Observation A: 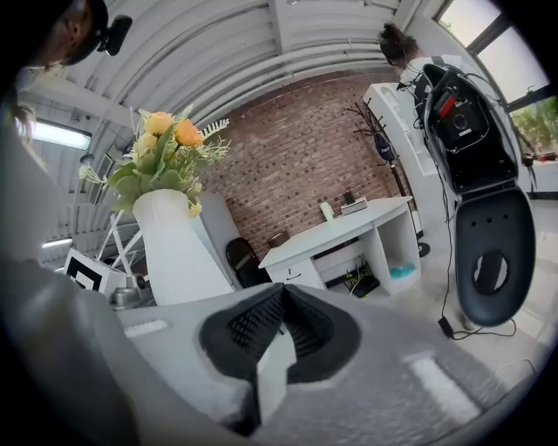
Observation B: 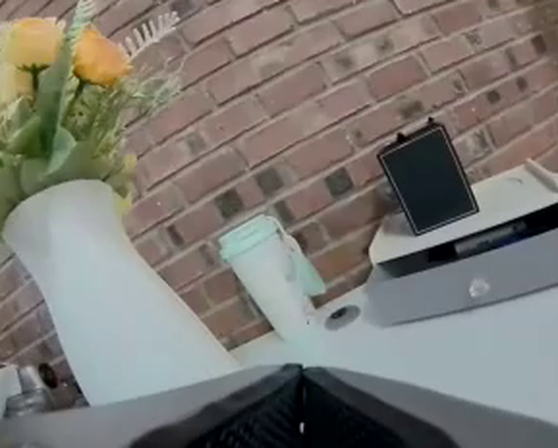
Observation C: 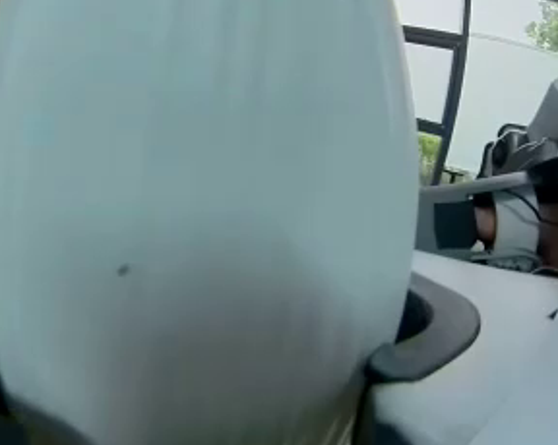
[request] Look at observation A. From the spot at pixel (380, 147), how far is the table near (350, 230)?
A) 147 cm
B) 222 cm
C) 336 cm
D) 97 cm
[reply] D
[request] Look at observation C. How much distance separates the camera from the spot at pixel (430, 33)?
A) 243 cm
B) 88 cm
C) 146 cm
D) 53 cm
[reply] A
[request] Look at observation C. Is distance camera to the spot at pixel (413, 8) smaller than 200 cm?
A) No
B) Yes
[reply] A
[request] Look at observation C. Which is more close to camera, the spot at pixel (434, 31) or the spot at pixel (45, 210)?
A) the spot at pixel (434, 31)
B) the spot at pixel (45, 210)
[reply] B
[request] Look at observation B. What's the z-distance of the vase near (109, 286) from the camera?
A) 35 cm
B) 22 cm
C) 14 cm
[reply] C
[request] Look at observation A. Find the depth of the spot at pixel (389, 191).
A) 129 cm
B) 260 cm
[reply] A
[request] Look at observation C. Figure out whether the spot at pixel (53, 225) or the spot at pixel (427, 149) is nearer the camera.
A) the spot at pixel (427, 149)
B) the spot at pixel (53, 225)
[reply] B
